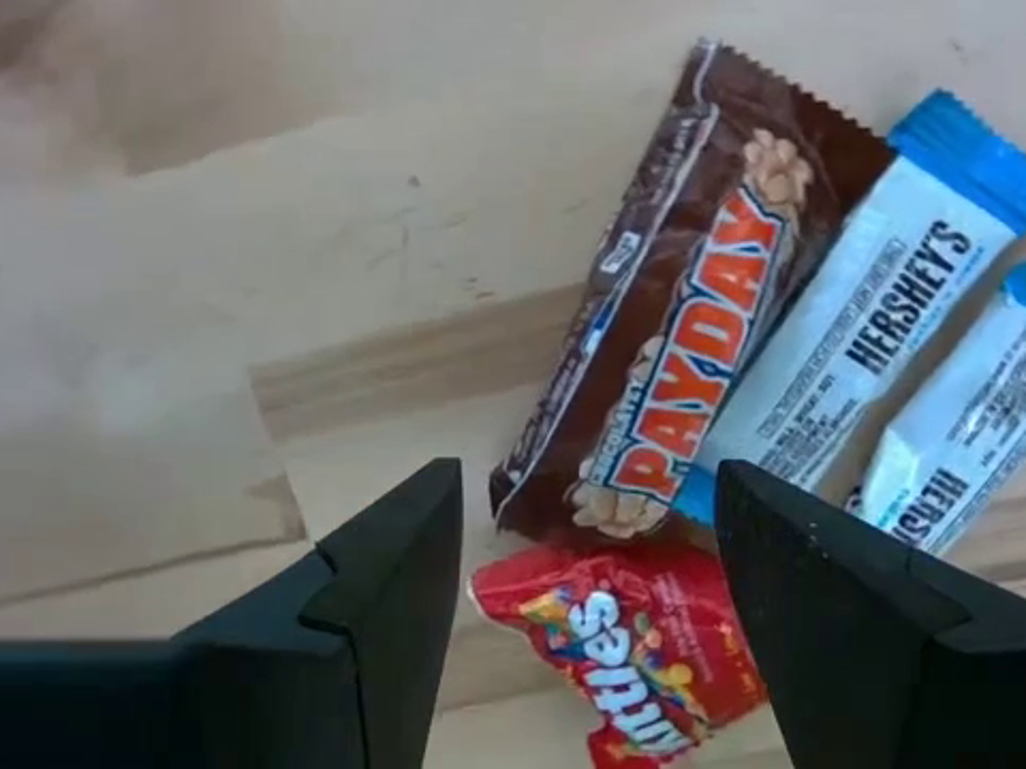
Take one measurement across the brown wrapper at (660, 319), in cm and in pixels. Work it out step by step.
Real size ≈ 9.7 cm
Opposite edges: (529, 534), (801, 90)
Size in pixels = √((801 − 529)² + (534 − 90)²) = 521 px
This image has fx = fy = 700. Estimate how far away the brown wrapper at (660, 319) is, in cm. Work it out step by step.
Depth = focal length × real size / size in pixels = 700 × 9.7 / 521 = 13.0 cm
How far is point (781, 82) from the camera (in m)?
0.12
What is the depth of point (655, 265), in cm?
12.3
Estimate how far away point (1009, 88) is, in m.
0.13
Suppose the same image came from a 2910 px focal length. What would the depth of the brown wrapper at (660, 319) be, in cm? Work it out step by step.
Depth = focal length × real size / size in pixels = 2910 × 9.7 / 521 = 54.2 cm
